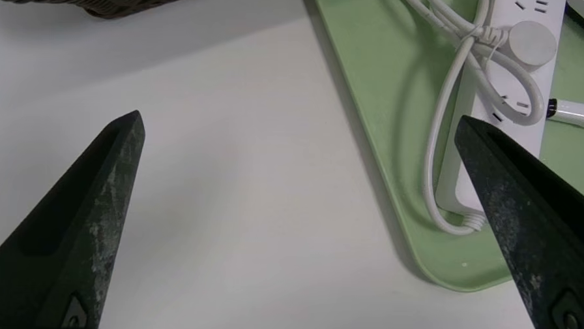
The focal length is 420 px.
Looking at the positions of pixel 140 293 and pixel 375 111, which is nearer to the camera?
pixel 140 293

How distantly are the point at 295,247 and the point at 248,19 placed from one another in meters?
0.179

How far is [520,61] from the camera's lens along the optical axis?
0.271 metres

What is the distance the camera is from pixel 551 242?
0.085 m

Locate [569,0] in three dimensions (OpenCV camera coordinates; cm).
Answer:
(20.5, -12.1, 31.4)

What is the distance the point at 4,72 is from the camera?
31.6cm

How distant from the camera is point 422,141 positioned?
308 millimetres

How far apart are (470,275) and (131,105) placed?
27.0 cm

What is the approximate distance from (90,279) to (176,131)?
0.775 feet

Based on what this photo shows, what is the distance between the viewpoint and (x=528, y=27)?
0.903 feet

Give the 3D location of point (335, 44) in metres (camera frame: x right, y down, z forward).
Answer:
(0.033, -0.090, 0.312)

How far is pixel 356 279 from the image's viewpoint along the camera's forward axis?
292 millimetres

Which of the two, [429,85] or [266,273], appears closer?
[266,273]

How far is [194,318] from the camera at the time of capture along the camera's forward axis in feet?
0.936

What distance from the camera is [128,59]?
31.9 centimetres

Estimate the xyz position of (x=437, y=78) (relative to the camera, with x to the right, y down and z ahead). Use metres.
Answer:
(0.108, -0.065, 0.317)

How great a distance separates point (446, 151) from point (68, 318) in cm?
27.1

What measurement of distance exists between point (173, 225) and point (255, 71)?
0.129 meters

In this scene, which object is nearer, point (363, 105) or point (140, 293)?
point (140, 293)

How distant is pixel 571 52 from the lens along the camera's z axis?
32.2 cm

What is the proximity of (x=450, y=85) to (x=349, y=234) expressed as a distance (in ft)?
0.391
